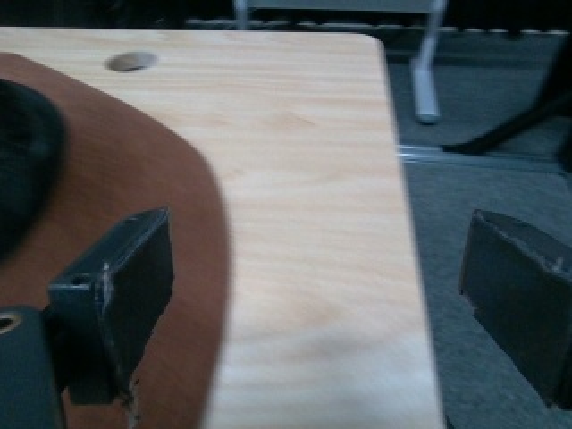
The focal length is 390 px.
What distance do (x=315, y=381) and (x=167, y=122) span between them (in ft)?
0.750

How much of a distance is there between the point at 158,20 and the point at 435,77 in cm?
131.6

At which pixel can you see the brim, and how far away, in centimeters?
[106, 168], 20.7 centimeters

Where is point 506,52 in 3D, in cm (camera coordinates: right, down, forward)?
(101.3, -74.3, 179.2)

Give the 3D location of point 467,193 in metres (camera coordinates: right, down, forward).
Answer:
(0.523, -0.059, 1.129)

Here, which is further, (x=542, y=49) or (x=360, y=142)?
(x=542, y=49)

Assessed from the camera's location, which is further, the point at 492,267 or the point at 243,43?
the point at 243,43

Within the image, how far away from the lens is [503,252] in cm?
8.3

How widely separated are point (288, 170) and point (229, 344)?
12.6 cm

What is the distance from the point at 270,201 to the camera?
0.792ft

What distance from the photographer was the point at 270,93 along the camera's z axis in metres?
0.335

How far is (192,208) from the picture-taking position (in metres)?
0.226

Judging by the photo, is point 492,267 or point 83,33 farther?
point 83,33

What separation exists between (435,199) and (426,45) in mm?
762

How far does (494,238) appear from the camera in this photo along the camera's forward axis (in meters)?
0.086

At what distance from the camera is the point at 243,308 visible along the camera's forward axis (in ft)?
0.618

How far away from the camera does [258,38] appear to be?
0.420 meters

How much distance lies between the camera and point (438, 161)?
48.63 inches
